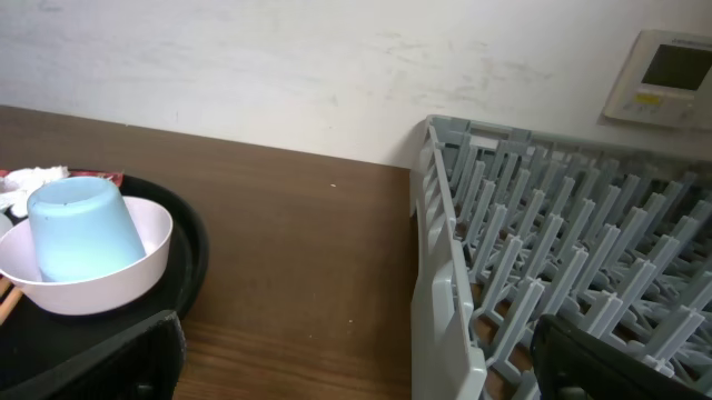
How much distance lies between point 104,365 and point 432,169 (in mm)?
356

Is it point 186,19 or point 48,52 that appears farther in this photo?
point 48,52

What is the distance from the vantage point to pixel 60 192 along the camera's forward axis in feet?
0.858

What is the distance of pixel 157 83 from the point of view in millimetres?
593

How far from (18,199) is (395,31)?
497 millimetres

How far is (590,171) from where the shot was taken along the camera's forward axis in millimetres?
527

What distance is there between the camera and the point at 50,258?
0.261m

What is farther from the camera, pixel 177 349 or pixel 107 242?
pixel 107 242

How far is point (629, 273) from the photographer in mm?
295

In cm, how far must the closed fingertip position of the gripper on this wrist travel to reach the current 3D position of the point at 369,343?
22.3

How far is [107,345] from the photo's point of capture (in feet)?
0.234

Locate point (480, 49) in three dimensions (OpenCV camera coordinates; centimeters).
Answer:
(18.5, -21.8, 52.3)

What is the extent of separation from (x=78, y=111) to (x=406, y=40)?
0.576 m

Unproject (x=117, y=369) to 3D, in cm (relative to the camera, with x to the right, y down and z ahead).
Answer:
(-4.6, 3.3, 6.9)

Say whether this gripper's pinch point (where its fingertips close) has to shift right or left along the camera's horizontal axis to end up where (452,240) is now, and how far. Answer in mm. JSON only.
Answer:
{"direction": "right", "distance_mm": 72}

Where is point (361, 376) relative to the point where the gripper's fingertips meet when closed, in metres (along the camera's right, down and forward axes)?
(0.006, 0.100, 0.178)

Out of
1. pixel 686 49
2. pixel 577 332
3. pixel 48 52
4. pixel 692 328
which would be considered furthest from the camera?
pixel 48 52

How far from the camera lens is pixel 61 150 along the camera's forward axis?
0.518 m

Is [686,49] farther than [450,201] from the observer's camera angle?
Yes

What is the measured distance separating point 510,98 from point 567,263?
1.105ft

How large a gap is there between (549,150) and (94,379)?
60.7 centimetres

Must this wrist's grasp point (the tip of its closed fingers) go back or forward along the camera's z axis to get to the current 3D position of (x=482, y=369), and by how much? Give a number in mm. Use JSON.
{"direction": "forward", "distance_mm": 80}

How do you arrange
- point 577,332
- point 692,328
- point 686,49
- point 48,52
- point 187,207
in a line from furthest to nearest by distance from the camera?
point 48,52 → point 686,49 → point 187,207 → point 692,328 → point 577,332

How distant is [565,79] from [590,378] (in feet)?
1.872

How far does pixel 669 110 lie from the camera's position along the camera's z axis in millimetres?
522

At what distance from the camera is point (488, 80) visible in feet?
1.779

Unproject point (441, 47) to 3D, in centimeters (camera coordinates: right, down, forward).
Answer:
(12.9, -22.2, 52.7)
